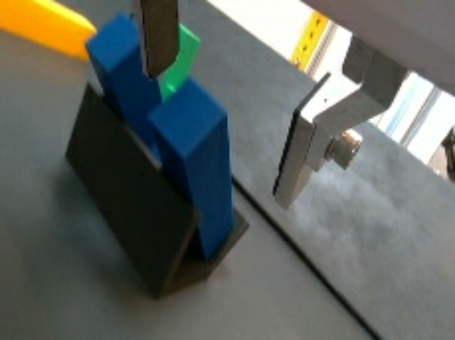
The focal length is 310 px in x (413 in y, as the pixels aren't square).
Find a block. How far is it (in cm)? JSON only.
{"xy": [190, 127], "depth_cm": 15.6}
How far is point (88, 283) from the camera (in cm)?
16.6
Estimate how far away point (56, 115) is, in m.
0.28
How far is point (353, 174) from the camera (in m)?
0.41
